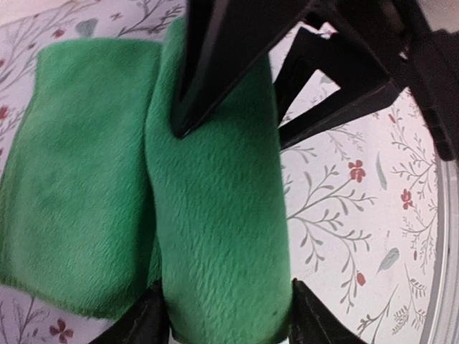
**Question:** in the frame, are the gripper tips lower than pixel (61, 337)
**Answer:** no

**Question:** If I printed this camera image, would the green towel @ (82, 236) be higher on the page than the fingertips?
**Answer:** yes

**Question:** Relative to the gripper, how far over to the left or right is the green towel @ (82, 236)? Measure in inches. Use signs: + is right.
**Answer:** -2.7

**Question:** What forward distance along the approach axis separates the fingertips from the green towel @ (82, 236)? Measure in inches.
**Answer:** 0.4

